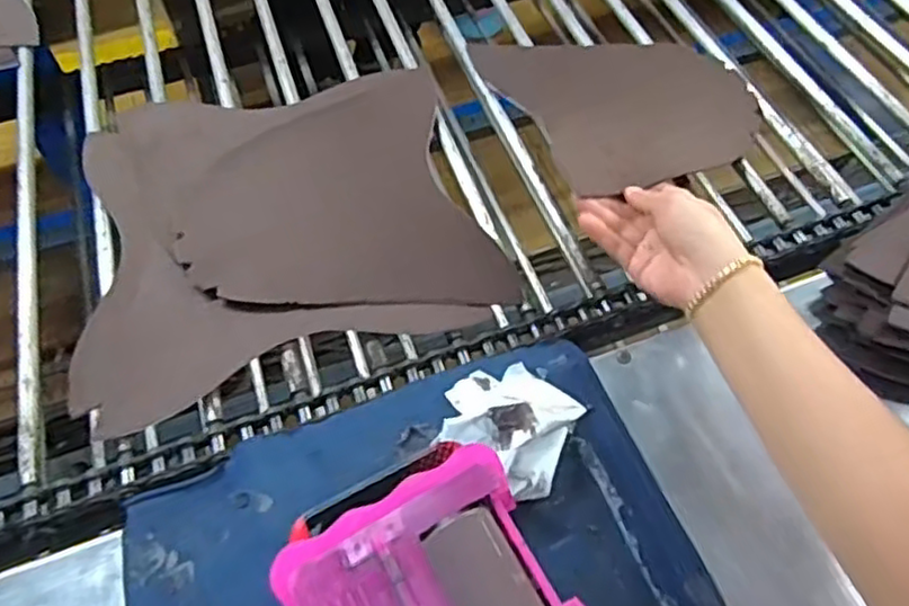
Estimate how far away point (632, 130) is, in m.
0.701
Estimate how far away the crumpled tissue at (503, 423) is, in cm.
46.8
